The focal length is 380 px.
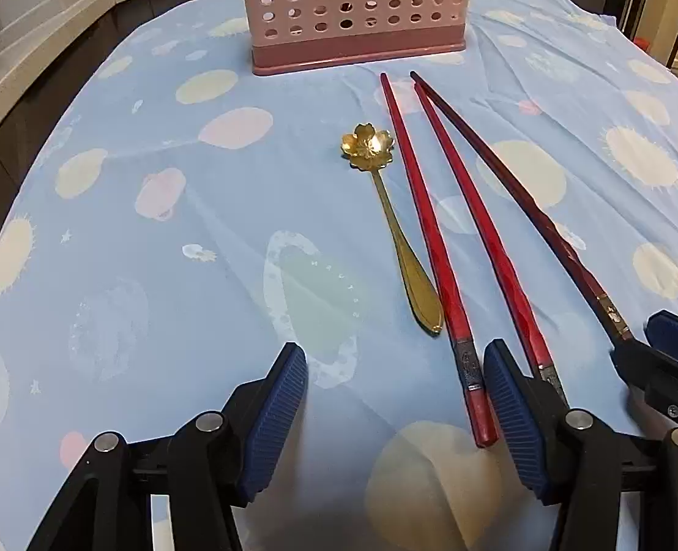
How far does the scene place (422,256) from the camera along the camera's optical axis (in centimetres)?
15.6

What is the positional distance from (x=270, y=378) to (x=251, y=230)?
0.086 meters

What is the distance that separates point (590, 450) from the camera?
0.059m

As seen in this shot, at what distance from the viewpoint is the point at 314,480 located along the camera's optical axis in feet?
0.368

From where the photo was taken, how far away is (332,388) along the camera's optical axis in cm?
12.9

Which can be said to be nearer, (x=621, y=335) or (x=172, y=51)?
(x=621, y=335)

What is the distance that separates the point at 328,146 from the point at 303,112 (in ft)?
0.133

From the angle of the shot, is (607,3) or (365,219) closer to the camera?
(365,219)

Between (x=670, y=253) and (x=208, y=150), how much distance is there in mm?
270

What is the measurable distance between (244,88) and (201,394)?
21.5 centimetres

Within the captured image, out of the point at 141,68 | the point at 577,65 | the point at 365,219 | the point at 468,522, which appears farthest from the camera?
the point at 141,68

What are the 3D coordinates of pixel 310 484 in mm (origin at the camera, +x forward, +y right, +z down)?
(111, -11, 69)

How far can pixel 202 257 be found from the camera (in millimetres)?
166

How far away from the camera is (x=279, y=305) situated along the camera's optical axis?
14.9 centimetres

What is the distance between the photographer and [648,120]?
205 mm

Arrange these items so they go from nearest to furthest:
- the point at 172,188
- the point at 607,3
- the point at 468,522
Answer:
the point at 468,522 → the point at 172,188 → the point at 607,3

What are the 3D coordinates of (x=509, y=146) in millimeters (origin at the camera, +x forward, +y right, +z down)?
(192, 97, -74)

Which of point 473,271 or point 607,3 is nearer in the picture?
point 473,271

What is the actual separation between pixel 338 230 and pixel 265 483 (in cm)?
11.4

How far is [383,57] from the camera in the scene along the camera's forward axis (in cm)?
25.9

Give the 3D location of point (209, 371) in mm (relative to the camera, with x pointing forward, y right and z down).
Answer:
(137, -50, 37)

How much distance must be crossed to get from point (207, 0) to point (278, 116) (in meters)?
0.381

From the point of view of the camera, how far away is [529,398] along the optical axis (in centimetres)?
8.3
